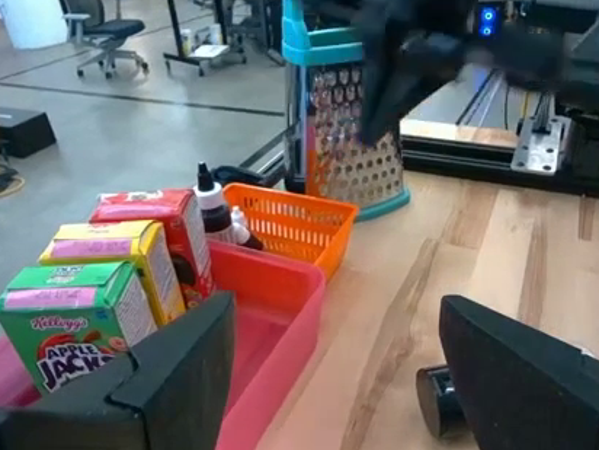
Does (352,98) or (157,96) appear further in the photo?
(157,96)

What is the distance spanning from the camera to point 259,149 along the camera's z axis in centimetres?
279.4

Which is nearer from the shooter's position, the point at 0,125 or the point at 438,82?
the point at 438,82

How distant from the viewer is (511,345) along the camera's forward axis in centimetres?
7.8

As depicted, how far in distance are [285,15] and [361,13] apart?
0.162 metres

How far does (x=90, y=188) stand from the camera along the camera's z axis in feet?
8.293

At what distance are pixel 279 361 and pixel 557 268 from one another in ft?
0.974

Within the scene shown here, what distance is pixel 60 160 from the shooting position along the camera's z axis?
284.3 cm

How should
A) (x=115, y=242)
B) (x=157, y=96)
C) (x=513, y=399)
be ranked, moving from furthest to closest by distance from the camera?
(x=157, y=96) > (x=115, y=242) > (x=513, y=399)

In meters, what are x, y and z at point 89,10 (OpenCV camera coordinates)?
(-1.846, -1.875, 4.107)

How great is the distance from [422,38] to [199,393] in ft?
0.916

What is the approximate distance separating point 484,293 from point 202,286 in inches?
9.89

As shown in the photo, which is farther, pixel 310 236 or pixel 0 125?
pixel 0 125

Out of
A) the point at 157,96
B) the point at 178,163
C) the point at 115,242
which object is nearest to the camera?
the point at 115,242

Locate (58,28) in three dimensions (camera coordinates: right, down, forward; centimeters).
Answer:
(-248.4, -202.3, 482.0)

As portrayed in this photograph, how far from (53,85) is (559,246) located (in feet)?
15.202

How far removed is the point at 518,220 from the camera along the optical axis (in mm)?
520

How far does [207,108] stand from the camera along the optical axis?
345.0cm

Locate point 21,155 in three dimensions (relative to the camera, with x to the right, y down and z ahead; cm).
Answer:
(-172.0, -43.0, 287.9)

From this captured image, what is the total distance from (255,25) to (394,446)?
4538 millimetres

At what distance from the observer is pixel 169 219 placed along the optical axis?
1.124 ft

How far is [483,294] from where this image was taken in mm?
426

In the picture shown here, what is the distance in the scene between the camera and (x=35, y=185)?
8.554 ft
